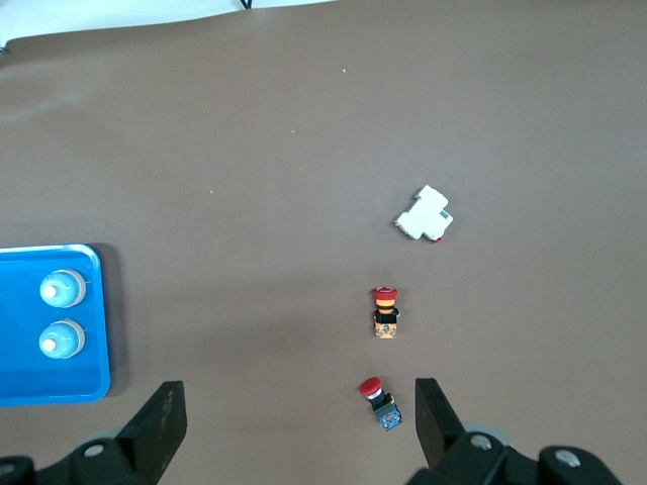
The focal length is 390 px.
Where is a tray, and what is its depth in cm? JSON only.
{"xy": [34, 378], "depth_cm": 67.5}
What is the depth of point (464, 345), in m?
0.634
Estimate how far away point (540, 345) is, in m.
0.627
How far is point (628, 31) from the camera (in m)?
0.598
